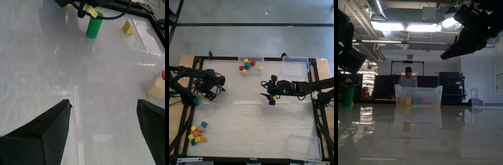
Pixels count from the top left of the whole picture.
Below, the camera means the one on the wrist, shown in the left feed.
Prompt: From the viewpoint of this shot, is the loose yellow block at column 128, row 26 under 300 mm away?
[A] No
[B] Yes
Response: A

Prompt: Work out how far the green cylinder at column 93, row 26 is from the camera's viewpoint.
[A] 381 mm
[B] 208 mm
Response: A

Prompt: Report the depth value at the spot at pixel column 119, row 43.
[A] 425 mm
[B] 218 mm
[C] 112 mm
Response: A

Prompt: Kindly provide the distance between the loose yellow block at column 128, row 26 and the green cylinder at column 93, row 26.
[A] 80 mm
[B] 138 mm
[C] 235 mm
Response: B

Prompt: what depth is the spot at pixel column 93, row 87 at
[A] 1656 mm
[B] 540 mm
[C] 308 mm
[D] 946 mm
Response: C

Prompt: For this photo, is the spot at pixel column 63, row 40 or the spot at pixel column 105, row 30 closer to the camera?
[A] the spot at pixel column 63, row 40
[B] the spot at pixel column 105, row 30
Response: A

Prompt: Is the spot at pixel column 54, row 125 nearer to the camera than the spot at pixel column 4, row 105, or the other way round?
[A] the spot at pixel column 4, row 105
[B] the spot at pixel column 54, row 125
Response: B

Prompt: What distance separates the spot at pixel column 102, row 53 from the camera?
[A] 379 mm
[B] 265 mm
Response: A

